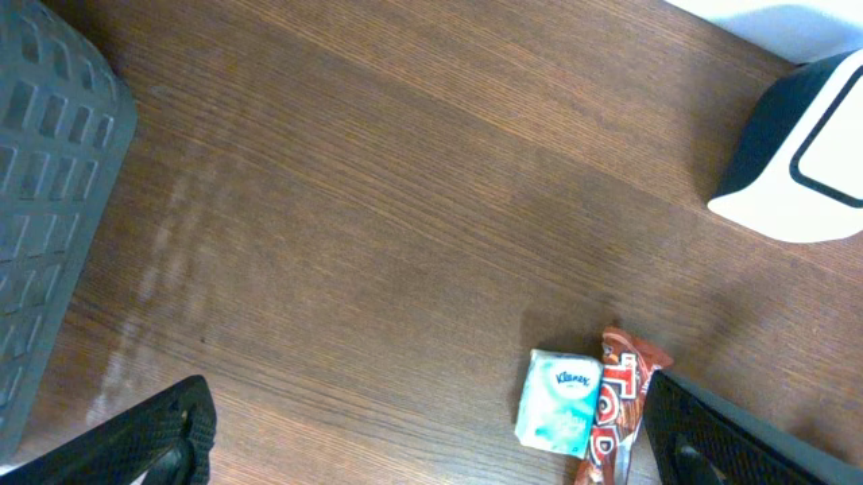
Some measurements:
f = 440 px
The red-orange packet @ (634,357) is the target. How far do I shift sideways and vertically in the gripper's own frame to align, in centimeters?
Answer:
Right: 15.5 cm, then down: 15.4 cm
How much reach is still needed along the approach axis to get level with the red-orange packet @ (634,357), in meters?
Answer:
Approx. 0.192 m
